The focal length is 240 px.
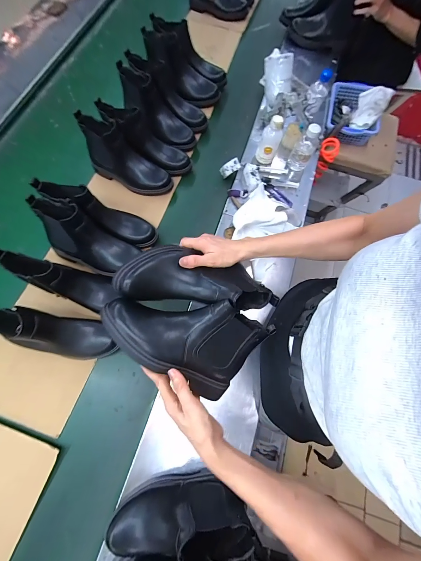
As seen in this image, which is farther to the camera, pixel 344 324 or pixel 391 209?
pixel 391 209

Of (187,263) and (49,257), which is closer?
(187,263)

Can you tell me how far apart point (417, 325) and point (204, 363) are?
0.291 metres

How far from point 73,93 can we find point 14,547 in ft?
4.134

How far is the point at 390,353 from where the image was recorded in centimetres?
20.6

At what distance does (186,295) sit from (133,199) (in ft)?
1.542

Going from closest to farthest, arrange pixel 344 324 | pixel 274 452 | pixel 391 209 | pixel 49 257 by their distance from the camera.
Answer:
pixel 344 324 < pixel 391 209 < pixel 49 257 < pixel 274 452

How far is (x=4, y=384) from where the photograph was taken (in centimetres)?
56.8

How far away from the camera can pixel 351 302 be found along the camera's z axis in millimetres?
249

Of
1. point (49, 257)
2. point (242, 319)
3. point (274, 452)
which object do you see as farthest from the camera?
point (274, 452)

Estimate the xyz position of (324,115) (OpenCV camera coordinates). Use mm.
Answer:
(441, -643, 942)

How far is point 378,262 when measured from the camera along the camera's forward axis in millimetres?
240

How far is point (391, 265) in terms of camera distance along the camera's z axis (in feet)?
0.755

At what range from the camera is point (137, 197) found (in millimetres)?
762

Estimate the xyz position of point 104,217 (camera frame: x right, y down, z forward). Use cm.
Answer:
(-26.5, -15.8, 61.4)

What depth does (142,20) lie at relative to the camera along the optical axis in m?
1.050

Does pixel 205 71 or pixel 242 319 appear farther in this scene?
pixel 205 71

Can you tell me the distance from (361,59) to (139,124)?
102.2 centimetres

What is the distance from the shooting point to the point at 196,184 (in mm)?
794

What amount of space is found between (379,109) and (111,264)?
3.351 feet

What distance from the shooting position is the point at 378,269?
0.781 feet

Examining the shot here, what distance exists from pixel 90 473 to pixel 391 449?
60.5 centimetres

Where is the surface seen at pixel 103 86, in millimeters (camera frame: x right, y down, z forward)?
(-456, -828, 1045)
